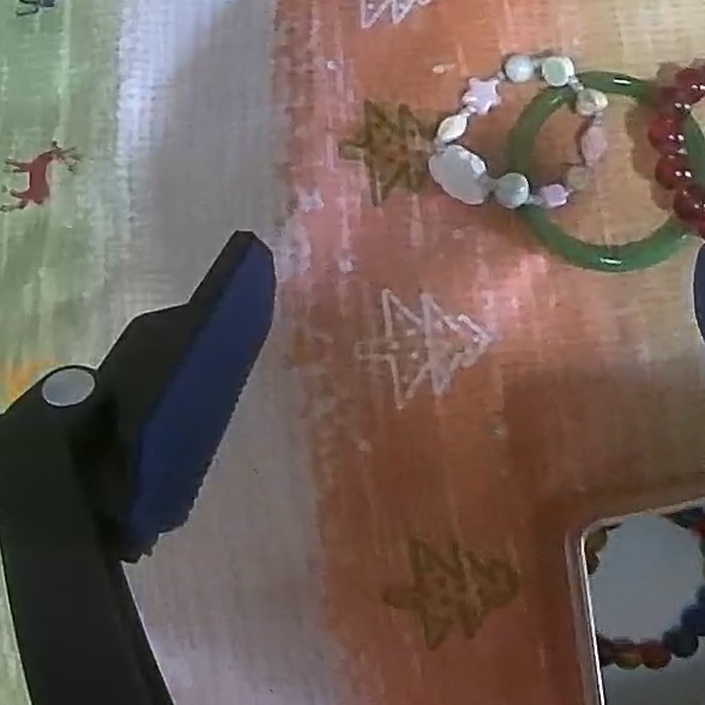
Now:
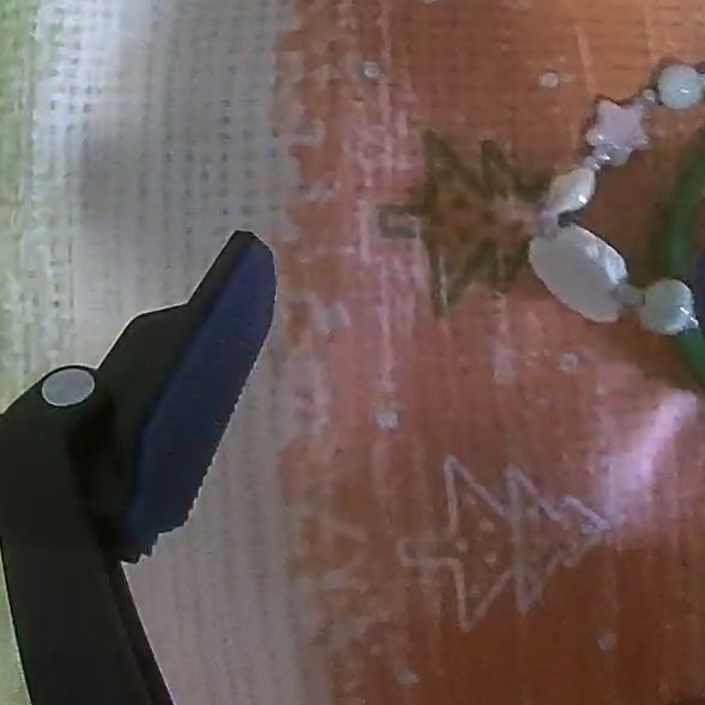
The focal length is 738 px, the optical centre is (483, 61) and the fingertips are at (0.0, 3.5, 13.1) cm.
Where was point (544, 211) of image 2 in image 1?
[437, 140]
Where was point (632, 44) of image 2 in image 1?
[489, 46]
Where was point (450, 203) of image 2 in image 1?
[381, 141]
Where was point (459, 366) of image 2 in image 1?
[390, 235]
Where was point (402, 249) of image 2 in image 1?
[352, 166]
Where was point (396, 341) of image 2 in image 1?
[350, 219]
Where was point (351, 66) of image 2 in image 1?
[319, 63]
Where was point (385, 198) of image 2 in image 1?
[342, 136]
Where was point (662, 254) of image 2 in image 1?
[512, 162]
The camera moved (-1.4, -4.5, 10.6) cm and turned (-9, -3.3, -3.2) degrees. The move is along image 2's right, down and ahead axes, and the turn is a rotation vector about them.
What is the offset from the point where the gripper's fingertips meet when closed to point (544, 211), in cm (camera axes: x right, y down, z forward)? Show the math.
Match in image 1: (437, 140)
Lens distortion: small
Corrected for the turn = (437, 140) rotated by (9, 3.3, 3.2) degrees = (479, 22)
Shift in y = 22 - 211 = -189 px
Pixels from centre = 22 - 61 = -39 px
Depth = (focal length * move down - pixels from centre * move ahead) / shift = (738 * (-4.5) - (-39) * 10.6) / (-189) = (-3321 - (-413.4)) / (-189) = -2907.6 / (-189) = 15.4 cm
Right of the camera = (x - centre x) * depth / focal length = (544 - 483) * 15.4 / 738 = 1.3 cm
Down from the camera = (y - centre y) * depth / focal length = (211 - 61) * 15.4 / 738 = 3.1 cm
From the fingertips = (right, down, depth) - fingertips = (1.3, 3.1, 15.4) - (0.0, 3.5, 13.1) = (1.3, -0.4, 2.3) cm
Is that point where the fingertips would close? no
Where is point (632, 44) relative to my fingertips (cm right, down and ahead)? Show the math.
Match in image 1: (489, 46)
Lens distortion: small
Corrected for the turn = (489, 46) rotated by (9, 3.3, 3.2) degrees = (536, -70)
Shift in y = -70 - 44 = -114 px
Pixels from centre = -70 - 61 = -131 px
Depth = (focal length * move down - pixels from centre * move ahead) / shift = (738 * (-4.5) - (-131) * 10.6) / (-114) = (-3321 - (-1388.6)) / (-114) = -1932.4 / (-114) = 17.0 cm
Right of the camera = (x - centre x) * depth / focal length = (632 - 483) * 17.0 / 738 = 3.4 cm
Down from the camera = (y - centre y) * depth / focal length = (44 - 61) * 17.0 / 738 = -0.4 cm
From the fingertips = (right, down, depth) - fingertips = (3.4, -0.4, 17.0) - (0.0, 3.5, 13.1) = (3.4, -3.9, 3.9) cm
Is that point where the fingertips would close? no
